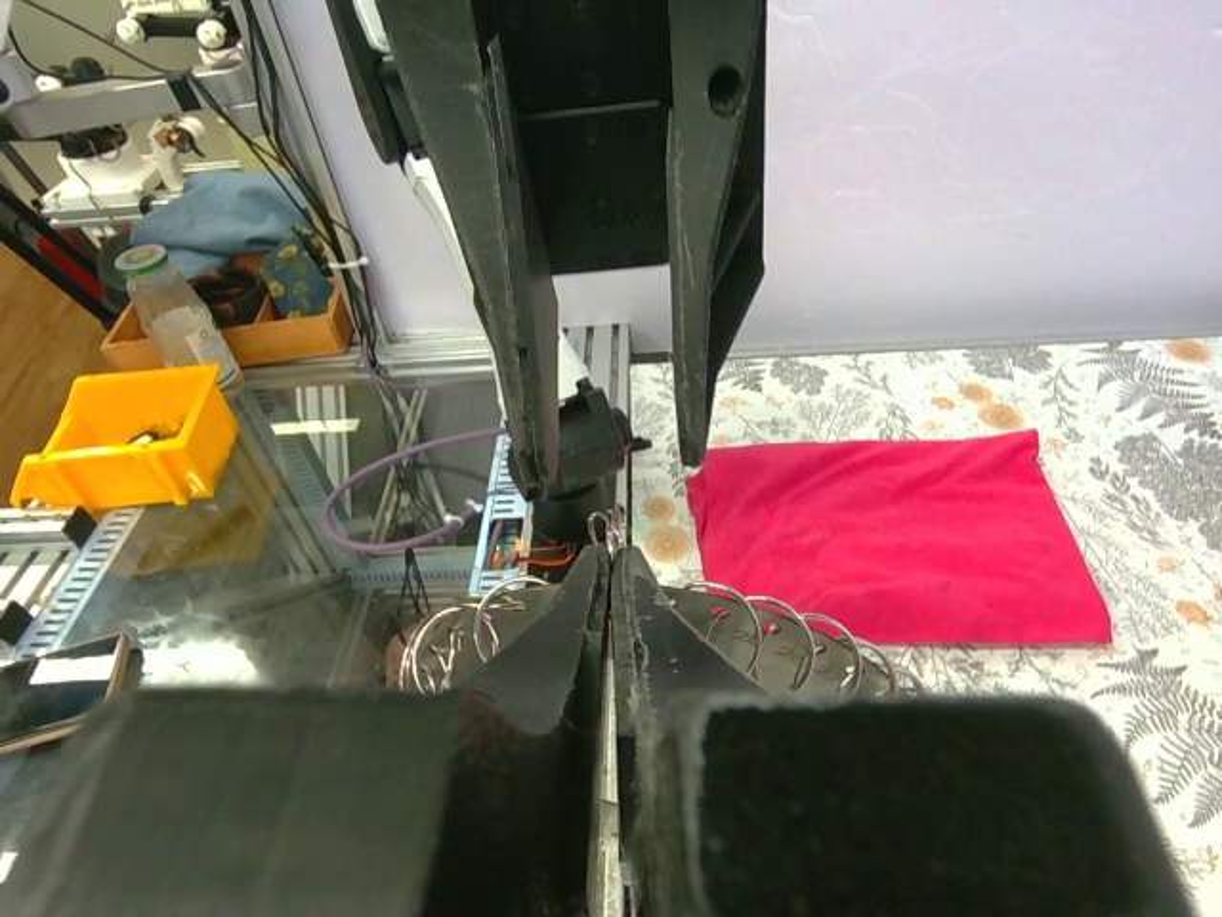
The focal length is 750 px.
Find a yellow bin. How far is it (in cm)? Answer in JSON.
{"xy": [125, 459], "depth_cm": 66.0}
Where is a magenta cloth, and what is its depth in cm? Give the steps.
Location: (919, 543)
Edge pixels: (702, 552), (1072, 536)
Apparent span = sqrt((1072 - 702)^2 + (552 - 536)^2) = 370 px
True span ≈ 29.4 cm
Depth = focal length * true span / apparent span = 750 * 29.4 / 370 = 59.6 cm
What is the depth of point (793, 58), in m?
0.666
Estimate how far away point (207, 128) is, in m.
1.163
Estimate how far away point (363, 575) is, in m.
0.639
